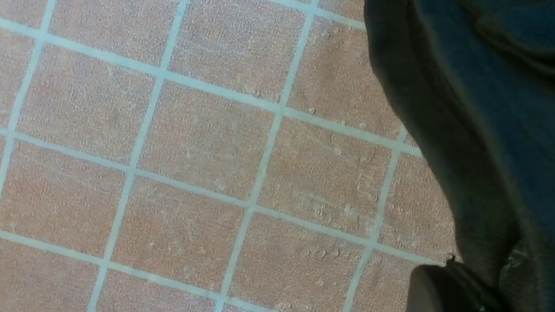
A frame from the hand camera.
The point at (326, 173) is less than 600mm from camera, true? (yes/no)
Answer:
Yes.
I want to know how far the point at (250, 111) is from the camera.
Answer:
253mm.
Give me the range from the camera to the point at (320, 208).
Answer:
256mm.
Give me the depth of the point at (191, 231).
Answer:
254mm.
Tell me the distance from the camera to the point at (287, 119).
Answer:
254mm.
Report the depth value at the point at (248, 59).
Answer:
252mm.
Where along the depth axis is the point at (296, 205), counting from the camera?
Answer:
255mm.
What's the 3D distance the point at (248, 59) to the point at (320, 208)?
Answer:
65mm.
